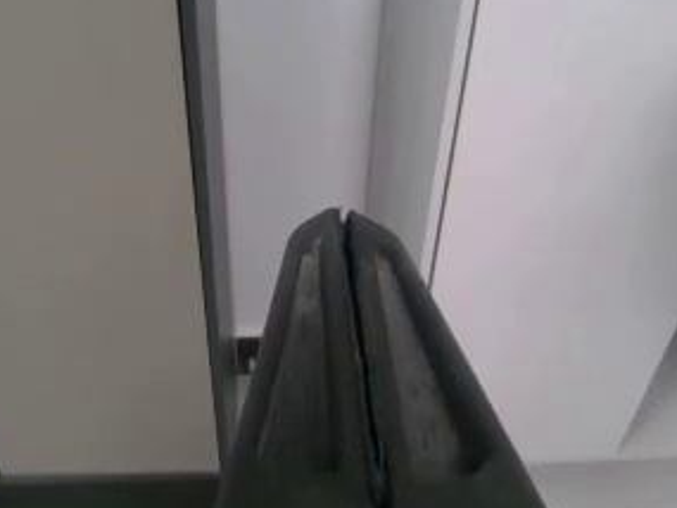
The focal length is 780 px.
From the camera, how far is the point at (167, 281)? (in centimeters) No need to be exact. 65
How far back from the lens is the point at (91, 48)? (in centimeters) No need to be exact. 52
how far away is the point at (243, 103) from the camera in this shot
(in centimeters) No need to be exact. 85
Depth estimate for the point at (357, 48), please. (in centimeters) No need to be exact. 83
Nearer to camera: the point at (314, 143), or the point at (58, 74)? point at (58, 74)
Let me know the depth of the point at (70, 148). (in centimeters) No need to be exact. 56
